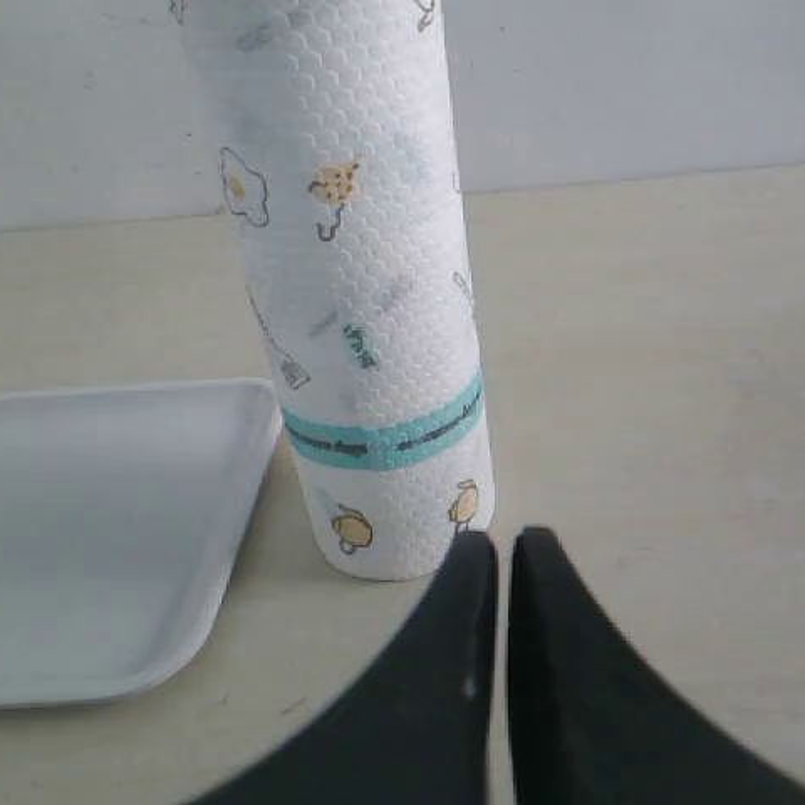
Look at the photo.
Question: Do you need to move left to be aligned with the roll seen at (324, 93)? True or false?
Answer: True.

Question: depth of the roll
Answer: 23.7 cm.

